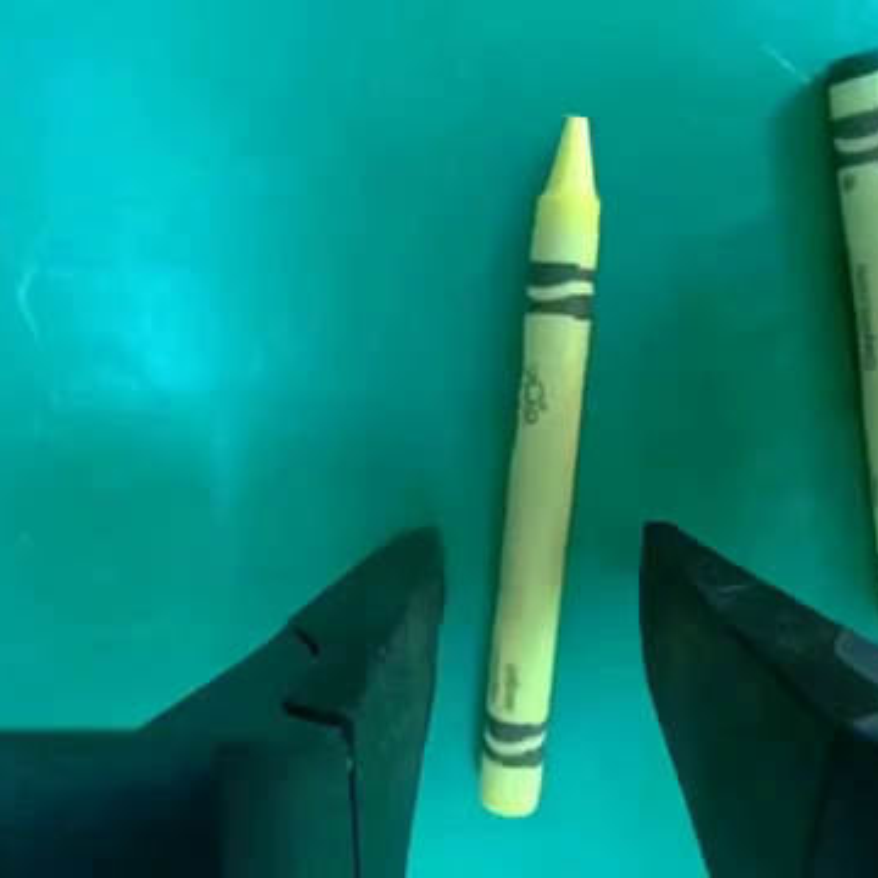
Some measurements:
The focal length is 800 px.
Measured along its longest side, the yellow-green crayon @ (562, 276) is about 9.3 cm.
